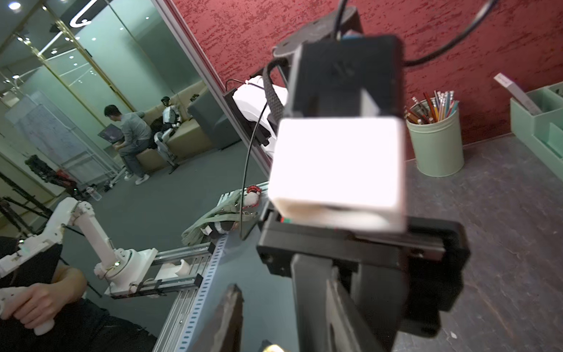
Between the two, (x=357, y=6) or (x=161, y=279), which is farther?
(x=161, y=279)

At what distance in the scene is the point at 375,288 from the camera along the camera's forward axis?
10.4 centimetres

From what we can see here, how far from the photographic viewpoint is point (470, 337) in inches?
15.86

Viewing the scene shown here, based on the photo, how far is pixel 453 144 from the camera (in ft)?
1.864

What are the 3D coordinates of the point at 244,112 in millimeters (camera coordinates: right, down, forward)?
(-65, -105, 420)

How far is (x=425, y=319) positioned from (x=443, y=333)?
0.390 m

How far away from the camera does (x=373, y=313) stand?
0.333 feet

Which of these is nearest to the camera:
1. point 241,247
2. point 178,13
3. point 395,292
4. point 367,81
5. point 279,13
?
point 367,81

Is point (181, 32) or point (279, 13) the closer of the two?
point (279, 13)

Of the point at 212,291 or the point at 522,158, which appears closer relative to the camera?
the point at 522,158

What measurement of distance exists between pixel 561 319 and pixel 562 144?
326mm

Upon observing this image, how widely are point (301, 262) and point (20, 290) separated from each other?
2.793ft

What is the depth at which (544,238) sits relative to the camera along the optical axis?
43.8 centimetres

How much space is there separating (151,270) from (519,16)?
1.266 meters

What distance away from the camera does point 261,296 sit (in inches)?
24.92

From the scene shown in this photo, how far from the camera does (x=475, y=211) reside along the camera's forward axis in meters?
0.522

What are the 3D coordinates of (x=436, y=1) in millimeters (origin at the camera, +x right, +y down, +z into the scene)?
(334, -351, 502)

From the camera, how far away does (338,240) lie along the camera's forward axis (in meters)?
0.119

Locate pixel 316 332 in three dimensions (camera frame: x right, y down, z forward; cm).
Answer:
(1.4, 5.9, 10.3)

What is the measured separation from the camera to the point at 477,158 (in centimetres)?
60.4

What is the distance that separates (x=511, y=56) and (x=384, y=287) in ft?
2.366

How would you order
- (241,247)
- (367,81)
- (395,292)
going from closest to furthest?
(367,81)
(395,292)
(241,247)

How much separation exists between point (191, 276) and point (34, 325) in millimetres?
371
